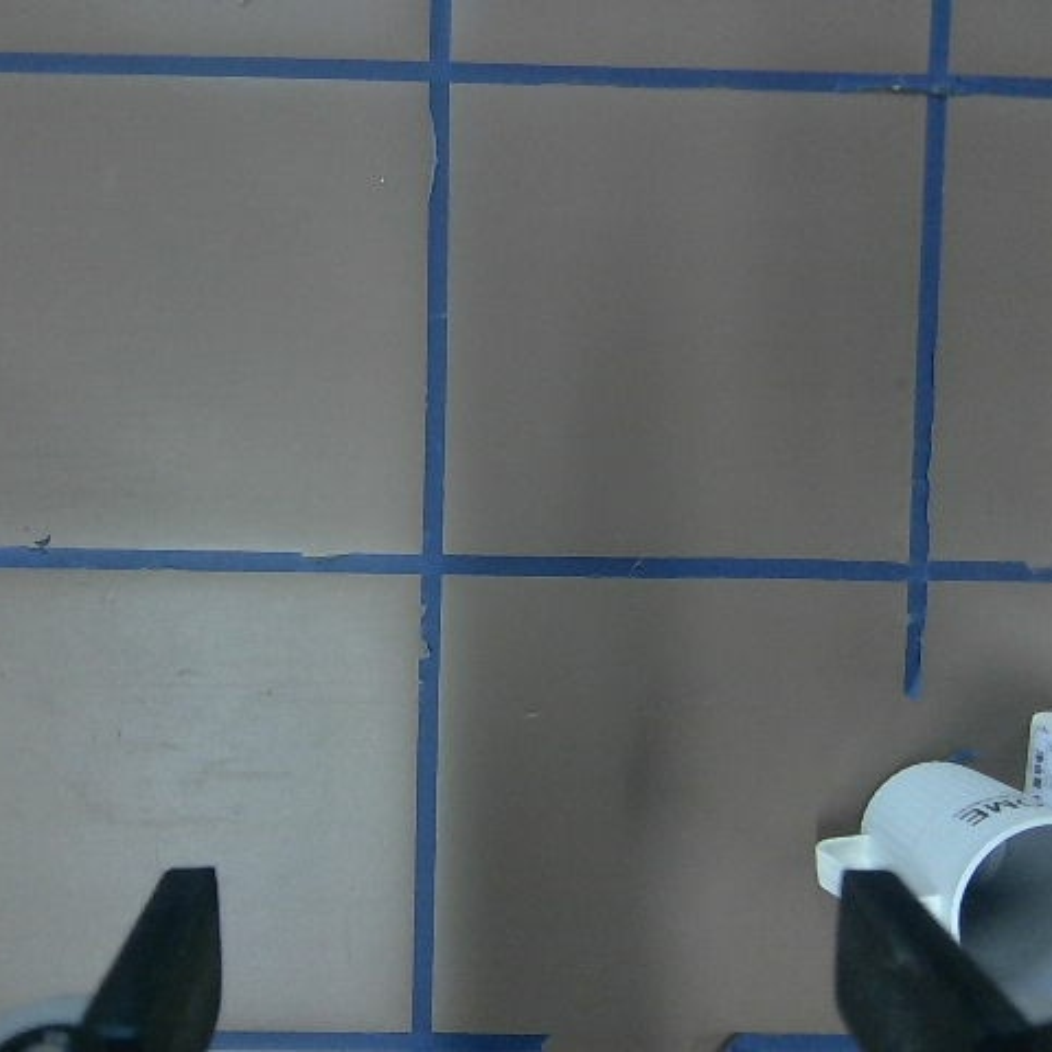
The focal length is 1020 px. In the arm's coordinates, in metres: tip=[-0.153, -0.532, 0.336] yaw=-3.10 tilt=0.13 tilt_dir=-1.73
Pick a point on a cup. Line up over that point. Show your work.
Cup: pixel (1033, 886)
Spot straight below the gripper: (456, 657)
Offset right in the image ~ 0.264 m
Offset up in the image ~ -0.108 m
Image right, in the arm's axes = (cos(yaw), sin(yaw)) = (cos(-3.10), sin(-3.10)) = (-0.999, -0.042)
Image up, in the arm's axes = (-sin(yaw), cos(yaw)) = (0.042, -0.999)
Move = offset right * image right + offset up * image up = 0.264 * (-0.999, -0.042) + (-0.108) * (0.042, -0.999) = (-0.268, 0.097) m
Target = tip + move = (-0.153, -0.532) + (-0.268, 0.097) = (-0.421, -0.435) m
Length of the move = sqrt((-0.268)**2 + 0.097**2) = 0.285 m
Lined up before the move (within 0.02 m)? 0.285 >= 0.02, so no
